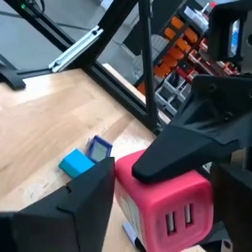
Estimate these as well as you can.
### Report fingertip-to-block @ column 159, row 196 range.
2.4 cm

